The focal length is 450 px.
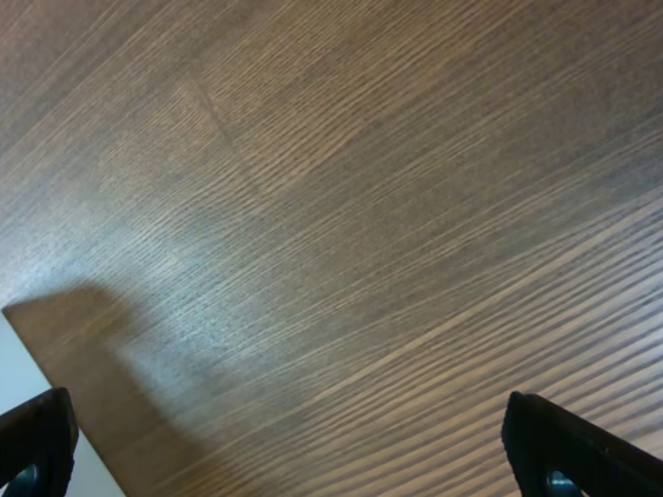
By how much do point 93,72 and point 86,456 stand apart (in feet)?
0.91

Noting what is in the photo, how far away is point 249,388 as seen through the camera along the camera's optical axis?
29.8cm

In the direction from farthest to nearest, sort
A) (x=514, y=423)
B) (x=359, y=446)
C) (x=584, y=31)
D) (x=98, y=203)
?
(x=98, y=203)
(x=359, y=446)
(x=584, y=31)
(x=514, y=423)

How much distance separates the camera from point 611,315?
0.25 metres

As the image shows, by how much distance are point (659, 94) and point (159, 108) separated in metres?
0.29

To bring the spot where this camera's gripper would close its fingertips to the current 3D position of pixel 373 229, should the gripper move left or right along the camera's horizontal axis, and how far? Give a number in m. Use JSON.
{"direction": "right", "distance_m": 0.031}

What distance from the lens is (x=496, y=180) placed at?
256mm

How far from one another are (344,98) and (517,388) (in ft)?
0.65

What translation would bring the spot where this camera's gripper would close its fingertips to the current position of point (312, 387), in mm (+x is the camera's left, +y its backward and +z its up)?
(6, -195, -55)

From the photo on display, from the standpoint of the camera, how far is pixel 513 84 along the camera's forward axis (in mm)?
249

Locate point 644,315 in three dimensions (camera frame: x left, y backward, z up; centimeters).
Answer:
(-16.6, -24.8, -3.6)

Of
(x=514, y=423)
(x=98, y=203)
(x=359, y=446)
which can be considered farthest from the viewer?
(x=98, y=203)

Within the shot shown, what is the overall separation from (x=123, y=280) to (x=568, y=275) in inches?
11.14

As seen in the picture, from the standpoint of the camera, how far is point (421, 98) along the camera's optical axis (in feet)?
0.85

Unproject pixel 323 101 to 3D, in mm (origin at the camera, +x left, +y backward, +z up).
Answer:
(5, -270, 89)

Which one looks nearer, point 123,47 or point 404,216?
point 404,216

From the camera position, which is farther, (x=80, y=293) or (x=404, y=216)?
(x=80, y=293)

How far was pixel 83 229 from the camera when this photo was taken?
312 millimetres

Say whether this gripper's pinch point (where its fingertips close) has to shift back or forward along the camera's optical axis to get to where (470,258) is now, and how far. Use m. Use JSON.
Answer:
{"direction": "forward", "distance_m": 0.168}

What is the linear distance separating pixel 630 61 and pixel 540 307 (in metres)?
0.14

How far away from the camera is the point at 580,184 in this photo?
0.813 feet

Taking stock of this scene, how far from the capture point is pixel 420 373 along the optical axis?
0.28m

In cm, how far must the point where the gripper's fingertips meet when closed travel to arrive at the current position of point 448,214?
19.1

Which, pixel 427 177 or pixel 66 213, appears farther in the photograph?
pixel 66 213

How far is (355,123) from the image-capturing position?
0.27 metres

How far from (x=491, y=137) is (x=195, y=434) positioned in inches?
10.74

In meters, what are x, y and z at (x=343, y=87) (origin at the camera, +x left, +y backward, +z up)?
(-0.007, -0.267, 0.096)
